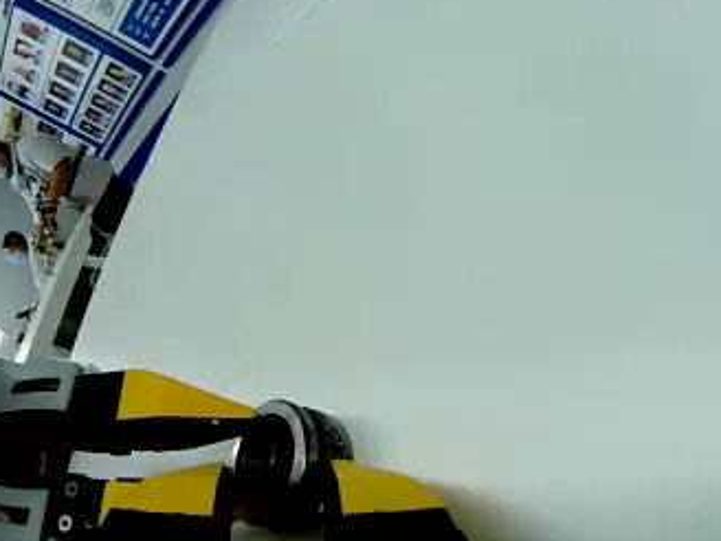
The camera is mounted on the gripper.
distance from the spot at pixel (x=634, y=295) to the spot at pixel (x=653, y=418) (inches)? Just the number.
1.1

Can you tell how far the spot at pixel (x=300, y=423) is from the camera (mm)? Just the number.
126

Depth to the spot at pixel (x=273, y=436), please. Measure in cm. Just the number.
13.2

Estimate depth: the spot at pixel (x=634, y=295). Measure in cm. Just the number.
9.3

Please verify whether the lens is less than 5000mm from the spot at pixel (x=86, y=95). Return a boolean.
True

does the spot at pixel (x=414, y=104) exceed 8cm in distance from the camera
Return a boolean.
True

